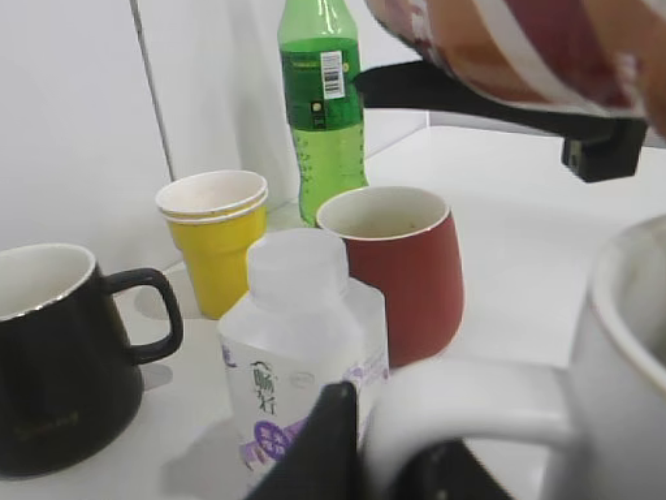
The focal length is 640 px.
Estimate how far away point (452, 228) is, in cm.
36.4
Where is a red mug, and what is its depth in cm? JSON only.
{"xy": [393, 267], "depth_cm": 33.7}
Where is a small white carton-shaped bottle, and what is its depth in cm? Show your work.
Position in the image: (302, 345)
Edges: (223, 365), (385, 336)
Apparent span = sqrt((385 - 223)**2 + (365 - 336)**2) = 165 px
True span ~ 6.5 cm
Distance from the camera = focal length * true span / apparent span = 640 * 6.5 / 165 = 25.2 cm
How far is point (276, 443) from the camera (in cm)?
25.7
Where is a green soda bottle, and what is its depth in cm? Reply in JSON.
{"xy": [323, 91], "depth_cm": 47.4}
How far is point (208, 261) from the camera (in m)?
0.411
